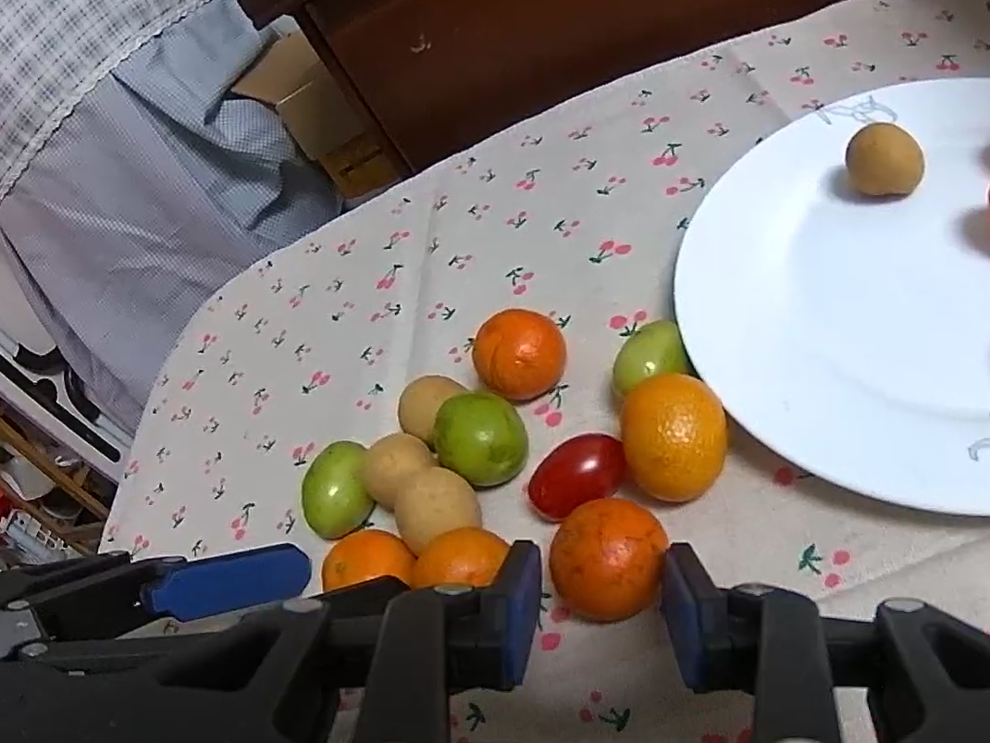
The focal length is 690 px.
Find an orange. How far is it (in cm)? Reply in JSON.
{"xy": [606, 549], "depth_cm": 16.5}
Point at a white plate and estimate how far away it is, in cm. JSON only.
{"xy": [859, 336], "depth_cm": 20.1}
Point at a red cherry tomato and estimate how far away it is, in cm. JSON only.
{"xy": [581, 469], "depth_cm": 19.9}
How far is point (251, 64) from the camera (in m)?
0.597
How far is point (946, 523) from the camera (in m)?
0.155
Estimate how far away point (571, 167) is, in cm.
34.0
